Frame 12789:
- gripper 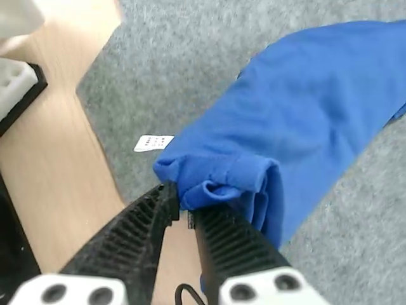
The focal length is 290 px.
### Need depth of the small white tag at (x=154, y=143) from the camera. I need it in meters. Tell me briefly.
Maybe 0.220 m.

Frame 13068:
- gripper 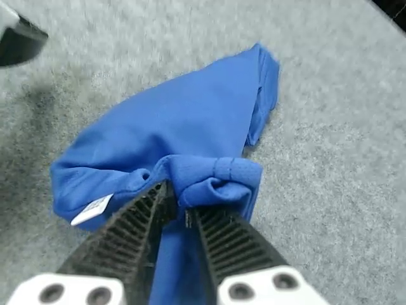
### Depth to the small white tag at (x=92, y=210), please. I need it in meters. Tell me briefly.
Approximately 0.138 m.

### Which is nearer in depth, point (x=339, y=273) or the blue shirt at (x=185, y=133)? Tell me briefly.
The blue shirt at (x=185, y=133), I think.

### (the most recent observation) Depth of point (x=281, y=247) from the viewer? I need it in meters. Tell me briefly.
Point (x=281, y=247) sits about 0.225 m away.

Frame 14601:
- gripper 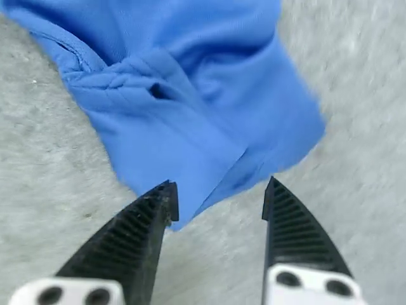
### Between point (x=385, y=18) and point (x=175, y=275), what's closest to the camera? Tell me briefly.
Point (x=385, y=18) is in front.

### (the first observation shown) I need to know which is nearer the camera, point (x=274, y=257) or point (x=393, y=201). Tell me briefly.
That's point (x=274, y=257).

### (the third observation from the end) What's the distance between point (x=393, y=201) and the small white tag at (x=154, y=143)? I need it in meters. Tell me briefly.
Best guess: 0.207 m.

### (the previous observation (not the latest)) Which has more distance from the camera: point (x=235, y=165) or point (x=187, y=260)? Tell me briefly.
Probably point (x=187, y=260).

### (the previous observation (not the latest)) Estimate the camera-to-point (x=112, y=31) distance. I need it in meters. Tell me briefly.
The camera is 0.272 m from point (x=112, y=31).

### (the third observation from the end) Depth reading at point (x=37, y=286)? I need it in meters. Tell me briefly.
It's roughly 0.073 m from the lens.

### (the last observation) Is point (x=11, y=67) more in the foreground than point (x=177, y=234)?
Yes

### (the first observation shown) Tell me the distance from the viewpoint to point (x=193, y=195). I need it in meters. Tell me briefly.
Looks like 0.117 m.

